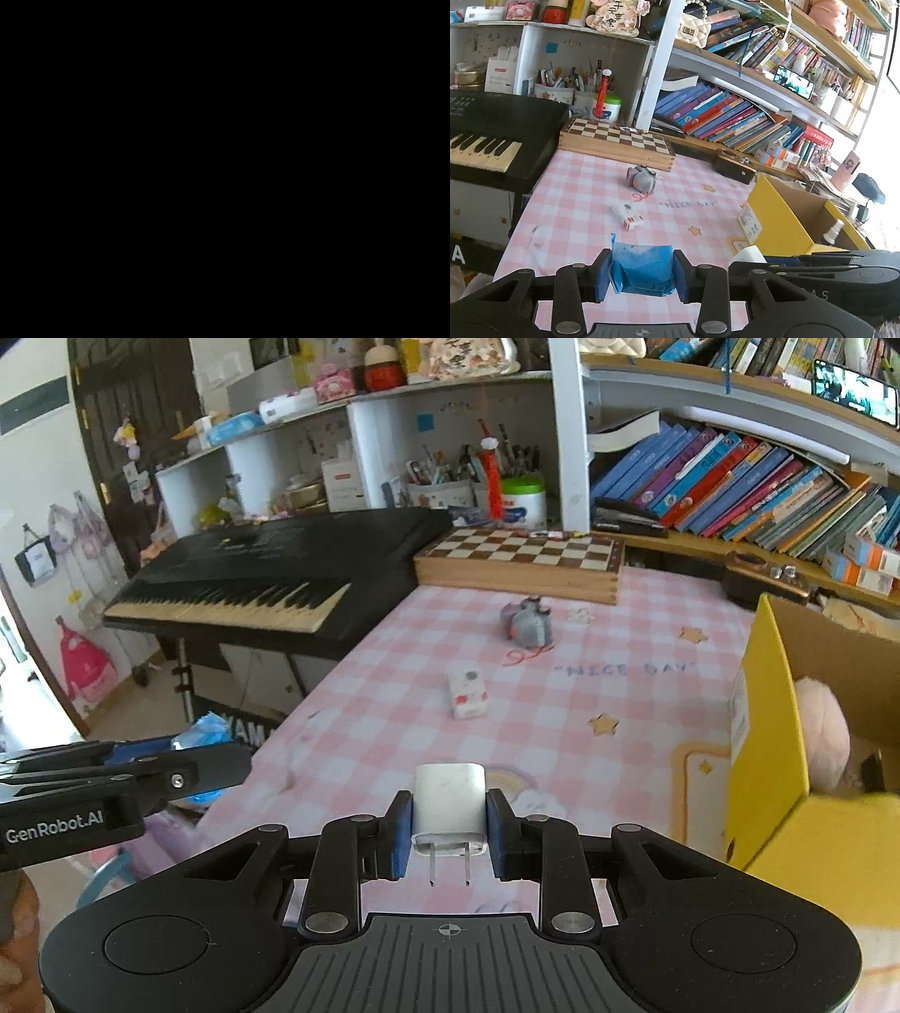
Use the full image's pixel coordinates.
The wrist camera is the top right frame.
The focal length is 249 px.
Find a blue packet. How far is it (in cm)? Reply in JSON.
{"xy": [643, 269], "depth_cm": 13.2}
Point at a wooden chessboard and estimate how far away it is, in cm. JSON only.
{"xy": [616, 143], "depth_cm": 57.9}
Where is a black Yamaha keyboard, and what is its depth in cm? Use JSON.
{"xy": [451, 132], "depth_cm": 46.6}
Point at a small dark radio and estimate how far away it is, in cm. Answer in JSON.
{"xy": [733, 169], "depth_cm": 70.1}
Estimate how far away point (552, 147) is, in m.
0.547
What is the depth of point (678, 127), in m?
0.772
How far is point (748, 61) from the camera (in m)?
0.692
